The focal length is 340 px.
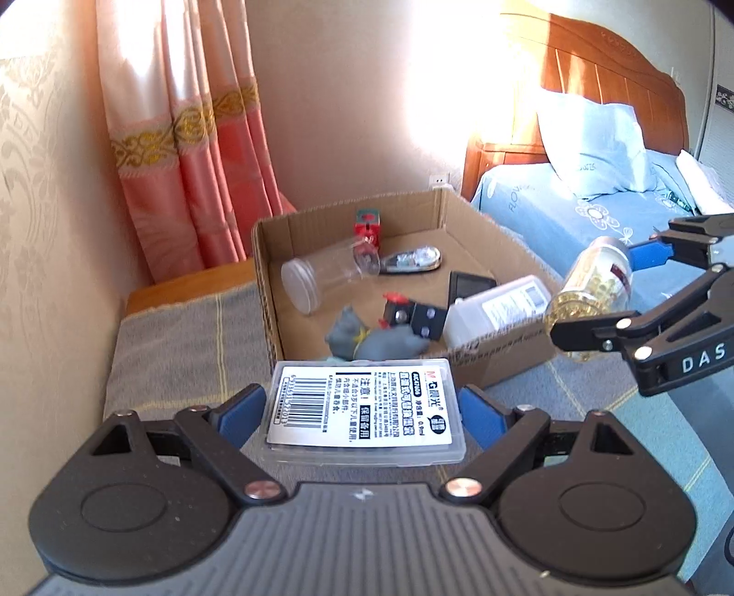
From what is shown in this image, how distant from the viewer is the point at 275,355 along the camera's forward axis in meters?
0.22

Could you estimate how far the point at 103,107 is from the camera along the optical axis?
1.020ft

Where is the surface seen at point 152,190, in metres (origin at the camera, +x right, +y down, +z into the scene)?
(-0.292, -0.163, 0.388)

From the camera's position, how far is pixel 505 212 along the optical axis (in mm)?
927

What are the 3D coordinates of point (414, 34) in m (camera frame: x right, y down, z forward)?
(0.160, -0.856, 0.806)

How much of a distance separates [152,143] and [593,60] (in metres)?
1.51

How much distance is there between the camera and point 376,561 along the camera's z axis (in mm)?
42

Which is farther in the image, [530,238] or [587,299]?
[530,238]

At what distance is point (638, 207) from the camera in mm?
835

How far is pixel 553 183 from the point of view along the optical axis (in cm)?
91.1

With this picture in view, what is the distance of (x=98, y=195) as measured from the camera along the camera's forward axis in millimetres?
333

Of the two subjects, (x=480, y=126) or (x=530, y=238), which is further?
(x=480, y=126)

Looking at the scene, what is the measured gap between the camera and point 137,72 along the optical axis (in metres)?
0.28

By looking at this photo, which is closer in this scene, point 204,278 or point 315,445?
point 315,445

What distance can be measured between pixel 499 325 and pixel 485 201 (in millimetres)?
899

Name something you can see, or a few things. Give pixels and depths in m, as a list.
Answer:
- flat plastic case (363, 406): 0.134 m

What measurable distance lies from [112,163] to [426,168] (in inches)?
40.46

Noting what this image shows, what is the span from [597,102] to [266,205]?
130.9 centimetres
